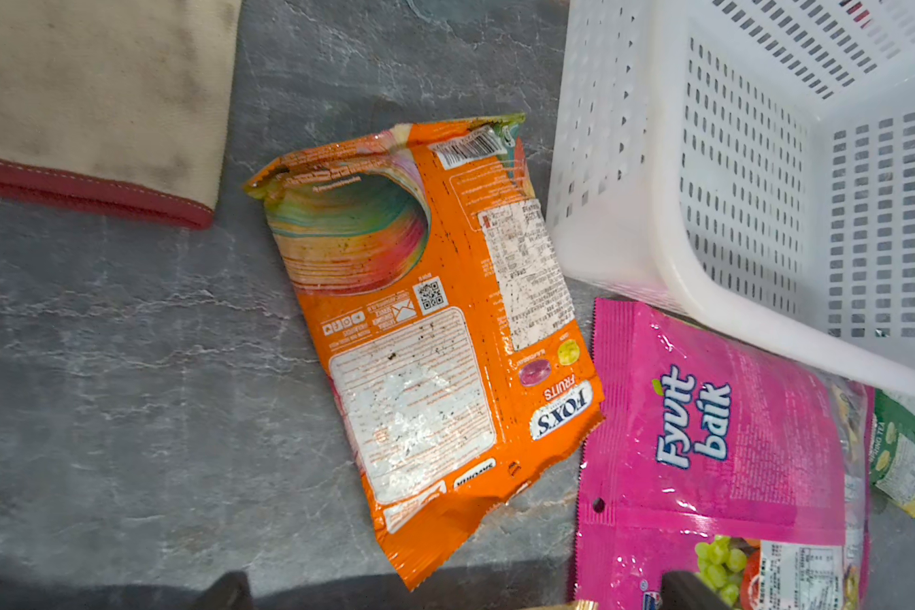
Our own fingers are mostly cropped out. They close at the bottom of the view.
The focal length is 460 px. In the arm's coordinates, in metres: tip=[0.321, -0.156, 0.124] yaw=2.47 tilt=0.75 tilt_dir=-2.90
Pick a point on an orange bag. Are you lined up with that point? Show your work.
Orange bag: pixel (405, 220)
Going straight down, the gripper lands at: (318, 491)
Gap right in the picture ≈ 0.024 m
Gap up in the picture ≈ 0.101 m
Picture right, in the arm's axes = (cos(yaw), sin(yaw)) = (cos(2.47), sin(2.47)) = (-0.783, 0.622)
Picture up, in the arm's axes = (-sin(yaw), cos(yaw)) = (-0.622, -0.783)
Move = gap right × picture right + gap up × picture up = 0.024 × (-0.783, 0.622) + 0.101 × (-0.622, -0.783) = (-0.082, -0.064) m
Goal = tip + move = (0.321, -0.156) + (-0.082, -0.064) = (0.239, -0.220) m
Distance to move = √((-0.082)² + (-0.064)²) = 0.104 m
Lined up (within 0.02 m)? 0.104 ≥ 0.02, so no
